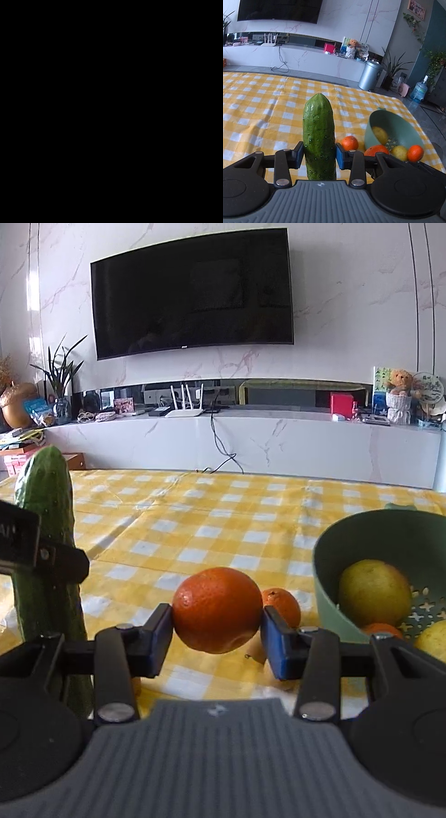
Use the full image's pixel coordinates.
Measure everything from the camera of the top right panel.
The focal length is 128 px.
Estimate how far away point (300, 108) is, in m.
0.415
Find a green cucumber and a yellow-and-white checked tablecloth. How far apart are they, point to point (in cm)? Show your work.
Green cucumber: at (318, 135), depth ≈ 11.8 cm
Yellow-and-white checked tablecloth: at (242, 102), depth ≈ 37.1 cm
Difference in the image plane ≈ 26.4 cm
Depth difference = 37.1 - 11.8 = 25.3 cm
Distance = sqrt(difference in the image plane^2 + depth difference^2) = sqrt(26.4^2 + 25.3^2) = 36.6 cm
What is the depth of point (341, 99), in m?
0.520
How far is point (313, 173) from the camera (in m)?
0.121
